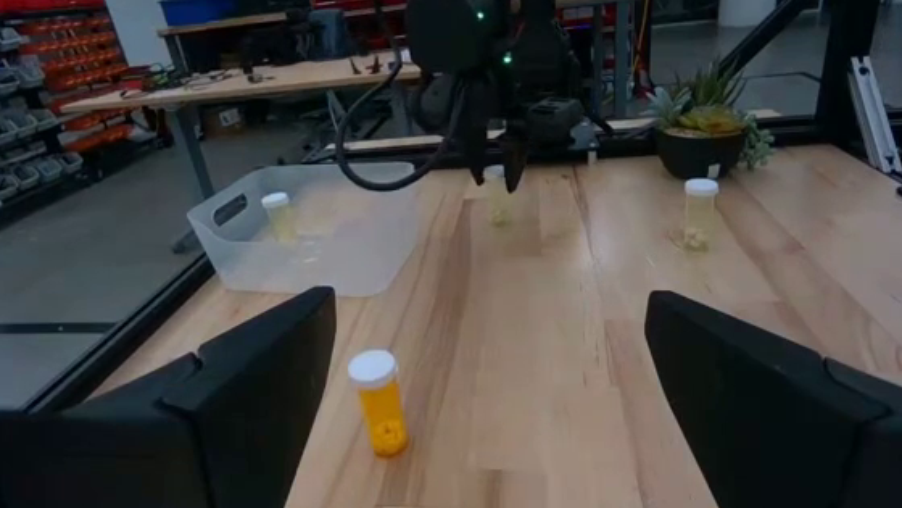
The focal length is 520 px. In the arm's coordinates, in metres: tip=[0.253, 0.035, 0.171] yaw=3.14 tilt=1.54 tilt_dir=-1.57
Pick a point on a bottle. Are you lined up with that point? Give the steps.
Bottle: at (374, 365)
Spot straight below the gripper: below the image
Gap right in the image ~ -0.068 m
Gap up in the image ~ 0.144 m
Image right, in the arm's axes = (cos(yaw), sin(yaw)) = (cos(3.14), sin(3.14)) = (-1.000, 0.002)
Image up, in the arm's axes = (-sin(yaw), cos(yaw)) = (-0.002, -1.000)
Move = gap right * image right + gap up * image up = -0.068 * (-1.000, 0.002) + 0.144 * (-0.002, -1.000) = (0.068, -0.144) m
Goal = tip + move = (0.253, 0.035) + (0.068, -0.144) = (0.321, -0.109) m
Distance to move = sqrt(0.068**2 + (-0.144)**2) = 0.159 m
Lined up (within 0.02 m)? 0.159 >= 0.02, so no
